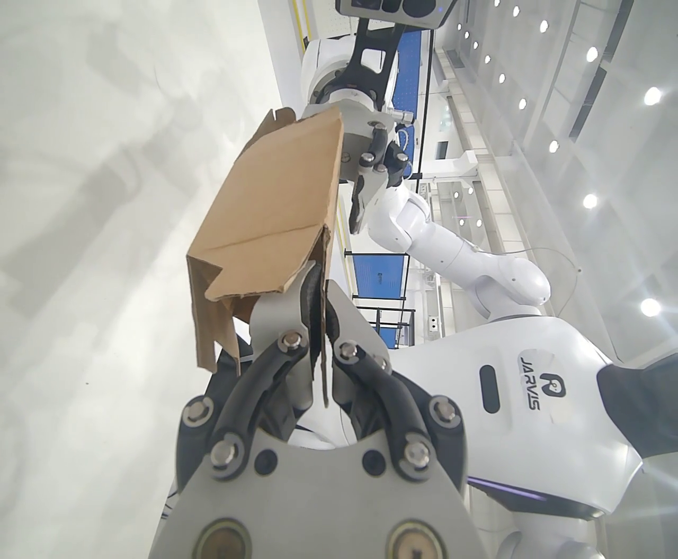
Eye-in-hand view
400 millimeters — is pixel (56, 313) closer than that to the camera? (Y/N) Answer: Y
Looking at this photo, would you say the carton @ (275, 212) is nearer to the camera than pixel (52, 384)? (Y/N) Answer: Y
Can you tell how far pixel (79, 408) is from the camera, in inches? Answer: 8 inches
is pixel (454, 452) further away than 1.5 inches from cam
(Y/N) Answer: Y
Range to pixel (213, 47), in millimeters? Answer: 326 millimeters
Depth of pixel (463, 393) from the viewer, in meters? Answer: 0.38 meters
